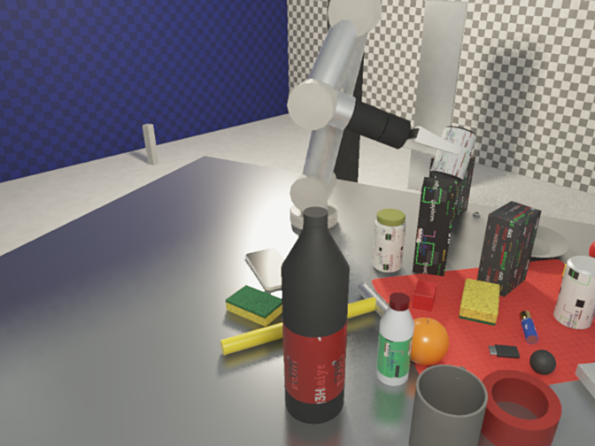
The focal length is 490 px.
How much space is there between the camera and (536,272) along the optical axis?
3.371 ft

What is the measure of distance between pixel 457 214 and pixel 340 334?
0.752 metres

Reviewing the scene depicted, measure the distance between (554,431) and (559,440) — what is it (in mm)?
35

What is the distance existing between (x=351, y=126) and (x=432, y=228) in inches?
10.56

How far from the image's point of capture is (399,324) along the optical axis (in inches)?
27.83

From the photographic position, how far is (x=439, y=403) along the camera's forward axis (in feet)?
2.200

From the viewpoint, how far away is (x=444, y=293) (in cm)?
96.8

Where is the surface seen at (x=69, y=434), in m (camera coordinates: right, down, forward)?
(-0.308, 0.288, 0.695)

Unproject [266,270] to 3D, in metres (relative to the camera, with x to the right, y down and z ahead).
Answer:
(-0.065, 0.100, 1.042)

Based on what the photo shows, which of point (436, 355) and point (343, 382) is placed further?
point (436, 355)

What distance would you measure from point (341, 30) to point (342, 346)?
0.638 m

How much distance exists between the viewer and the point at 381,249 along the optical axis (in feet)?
3.330

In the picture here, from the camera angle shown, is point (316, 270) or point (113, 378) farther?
point (113, 378)

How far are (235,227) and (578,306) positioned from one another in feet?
2.542

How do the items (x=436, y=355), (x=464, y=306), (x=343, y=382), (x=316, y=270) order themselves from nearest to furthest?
1. (x=316, y=270)
2. (x=343, y=382)
3. (x=436, y=355)
4. (x=464, y=306)

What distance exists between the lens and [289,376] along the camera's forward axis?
0.678 metres

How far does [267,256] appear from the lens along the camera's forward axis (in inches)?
43.07

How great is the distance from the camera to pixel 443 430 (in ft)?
1.903

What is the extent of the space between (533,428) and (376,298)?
359 millimetres

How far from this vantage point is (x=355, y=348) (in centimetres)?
83.2

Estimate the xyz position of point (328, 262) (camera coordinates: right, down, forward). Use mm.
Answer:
(37, 48, 593)

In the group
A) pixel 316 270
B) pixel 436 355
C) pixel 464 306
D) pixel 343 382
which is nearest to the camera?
pixel 316 270

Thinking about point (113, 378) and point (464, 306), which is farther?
point (464, 306)
